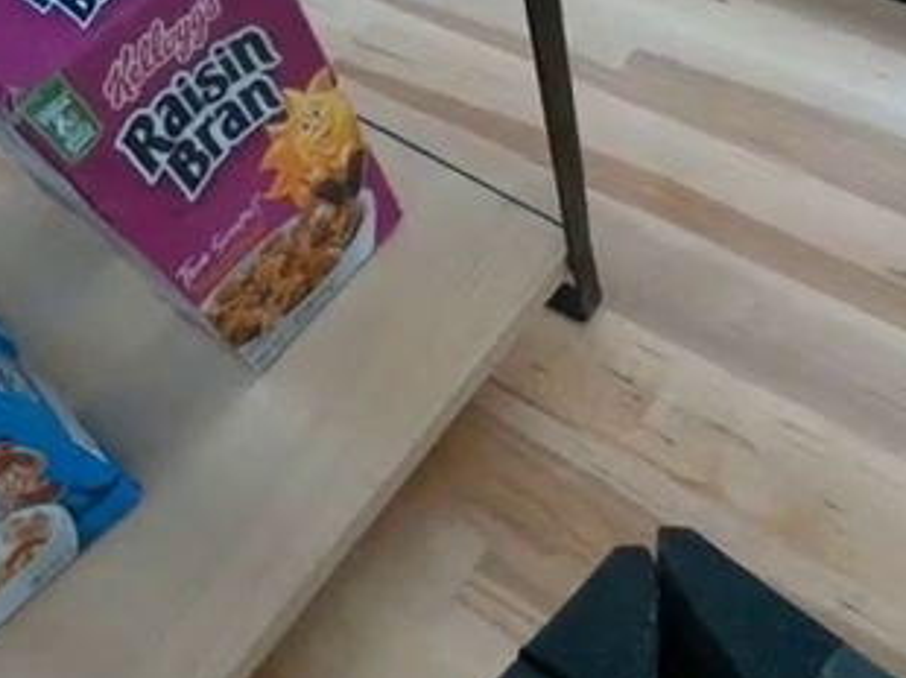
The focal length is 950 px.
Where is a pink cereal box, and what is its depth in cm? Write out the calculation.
Position in the image: (138, 62)
Edge pixels: (83, 211), (294, 0)
Size in the image = sqrt((294 - 83)^2 + (211 - 0)^2) = 298 px
Real size ≈ 7.4 cm
Distance from the camera = focal length * real size / size in the image = 950 * 7.4 / 298 = 23.6 cm
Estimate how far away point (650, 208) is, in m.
0.37
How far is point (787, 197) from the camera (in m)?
0.36
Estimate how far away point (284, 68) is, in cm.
24.9
